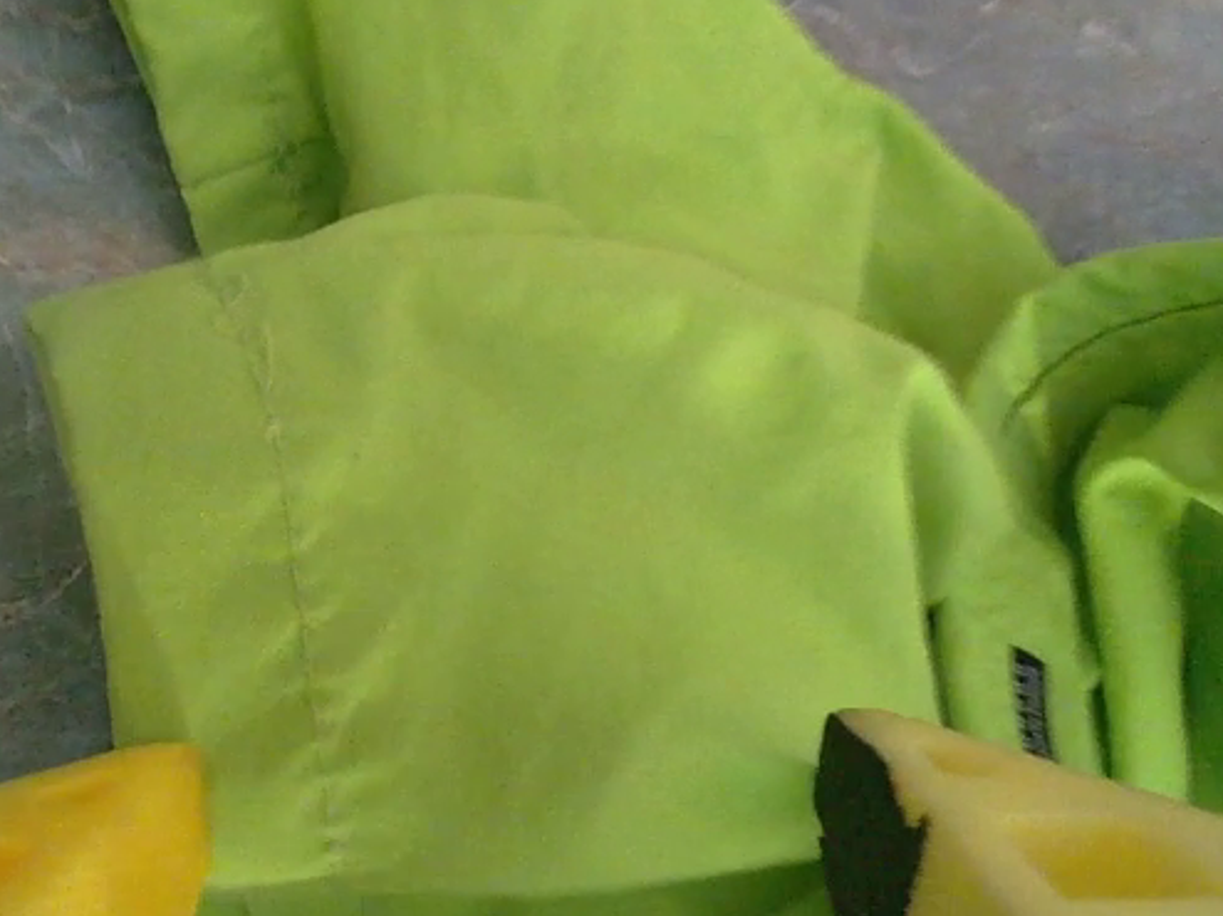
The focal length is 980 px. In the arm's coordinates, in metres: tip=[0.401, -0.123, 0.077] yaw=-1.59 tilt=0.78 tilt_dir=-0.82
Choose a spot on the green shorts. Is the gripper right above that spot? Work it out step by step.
Green shorts: pixel (535, 550)
Going straight down, the gripper lands at: (415, 724)
Offset right in the image ≈ 0.016 m
Offset up in the image ≈ 0.018 m
Image right, in the arm's axes = (cos(yaw), sin(yaw)) = (cos(-1.59), sin(-1.59)) = (-0.019, -1.000)
Image up, in the arm's axes = (-sin(yaw), cos(yaw)) = (1.000, -0.019)
Move = offset right × image right + offset up × image up = 0.016 × (-0.019, -1.000) + 0.018 × (1.000, -0.019) = (0.018, -0.016) m
Target = tip + move = (0.401, -0.123) + (0.018, -0.016) = (0.419, -0.139) m
Distance to move = √(0.018² + (-0.016)²) = 0.024 m
Lined up (within 0.02 m)? 0.024 ≥ 0.02, so no
